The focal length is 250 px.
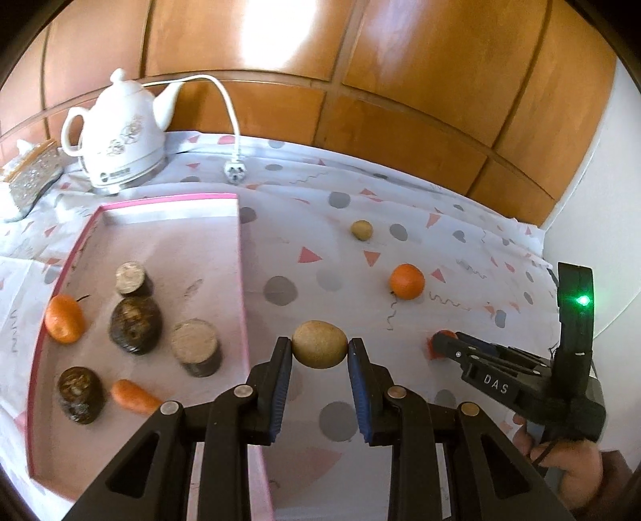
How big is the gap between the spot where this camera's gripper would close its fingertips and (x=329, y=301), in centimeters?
10.1

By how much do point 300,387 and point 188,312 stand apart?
10.8cm

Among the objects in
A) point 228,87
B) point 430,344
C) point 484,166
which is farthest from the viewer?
point 484,166

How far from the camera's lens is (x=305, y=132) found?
15.95 inches

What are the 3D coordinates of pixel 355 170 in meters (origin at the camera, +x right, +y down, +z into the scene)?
(0.071, -0.209, 0.437)

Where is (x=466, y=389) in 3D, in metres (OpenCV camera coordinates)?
(0.149, 0.111, 0.197)

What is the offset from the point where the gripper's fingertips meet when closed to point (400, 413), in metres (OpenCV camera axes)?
(0.026, 0.007, -0.065)

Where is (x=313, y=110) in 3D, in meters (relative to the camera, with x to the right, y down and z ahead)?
(-0.008, -0.307, 0.374)

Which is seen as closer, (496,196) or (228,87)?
(228,87)

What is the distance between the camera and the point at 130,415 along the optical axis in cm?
11.5

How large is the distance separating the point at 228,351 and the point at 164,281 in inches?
3.70

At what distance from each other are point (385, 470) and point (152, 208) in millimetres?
344

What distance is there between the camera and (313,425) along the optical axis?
151mm

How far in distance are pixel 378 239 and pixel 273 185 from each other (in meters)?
0.162

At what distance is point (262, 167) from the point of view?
374 millimetres

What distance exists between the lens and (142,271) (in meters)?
0.167

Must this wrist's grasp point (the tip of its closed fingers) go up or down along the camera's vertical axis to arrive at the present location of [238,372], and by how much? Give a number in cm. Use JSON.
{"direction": "down", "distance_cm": 3.3}

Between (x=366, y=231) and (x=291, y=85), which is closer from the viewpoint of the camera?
(x=366, y=231)

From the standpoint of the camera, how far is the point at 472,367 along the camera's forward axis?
0.136 metres

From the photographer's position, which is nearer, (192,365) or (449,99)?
(192,365)

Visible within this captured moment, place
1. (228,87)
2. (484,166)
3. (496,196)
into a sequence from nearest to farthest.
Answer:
(228,87) → (484,166) → (496,196)

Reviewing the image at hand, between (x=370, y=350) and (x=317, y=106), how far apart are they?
1.348ft

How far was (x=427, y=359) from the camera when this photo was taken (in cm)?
21.2

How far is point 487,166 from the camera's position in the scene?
0.437 metres

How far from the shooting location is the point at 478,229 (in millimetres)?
384

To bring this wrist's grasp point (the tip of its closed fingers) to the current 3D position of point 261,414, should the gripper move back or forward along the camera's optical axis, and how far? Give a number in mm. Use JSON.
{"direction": "back", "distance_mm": 63}

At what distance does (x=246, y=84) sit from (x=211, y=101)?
0.074 metres
